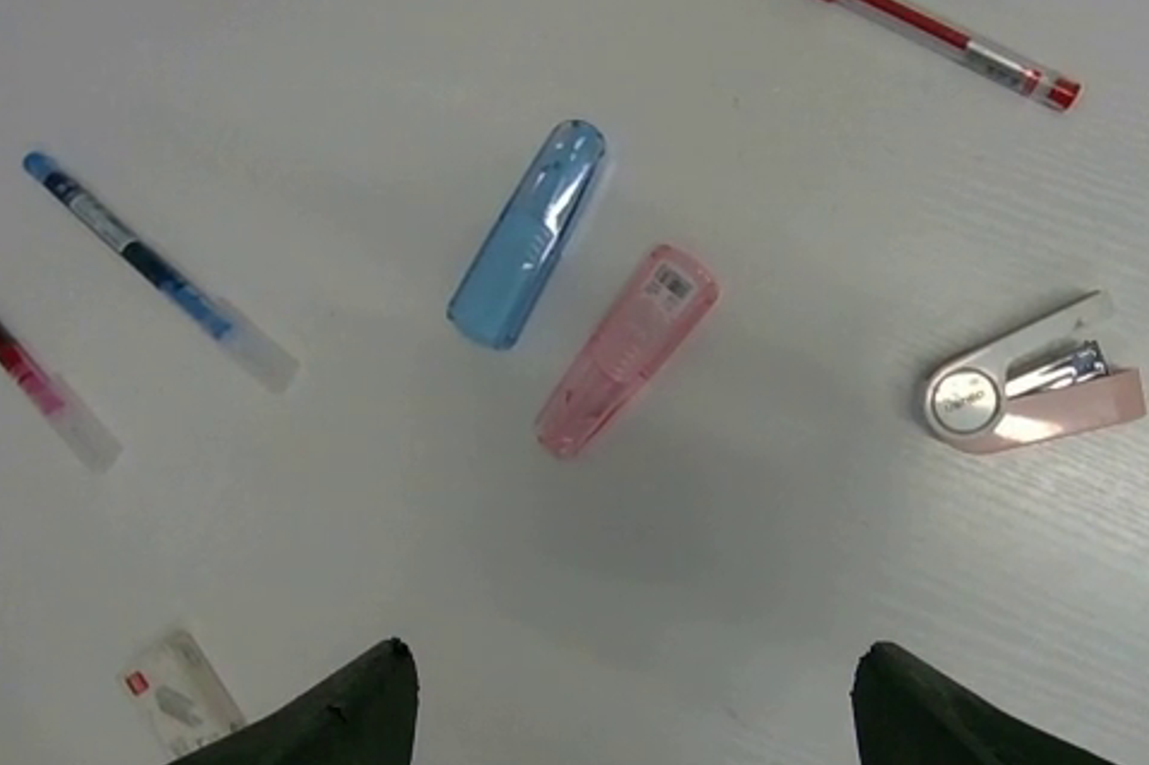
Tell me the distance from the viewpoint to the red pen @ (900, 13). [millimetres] 301 millimetres.
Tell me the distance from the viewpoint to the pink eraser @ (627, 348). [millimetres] 330 millimetres.
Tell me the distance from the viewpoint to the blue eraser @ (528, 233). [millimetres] 331 millimetres.
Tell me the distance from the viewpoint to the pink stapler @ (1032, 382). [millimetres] 292 millimetres.
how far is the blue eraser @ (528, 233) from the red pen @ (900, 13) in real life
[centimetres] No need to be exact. 14 centimetres.
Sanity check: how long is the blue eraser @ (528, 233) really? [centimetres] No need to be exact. 8 centimetres.
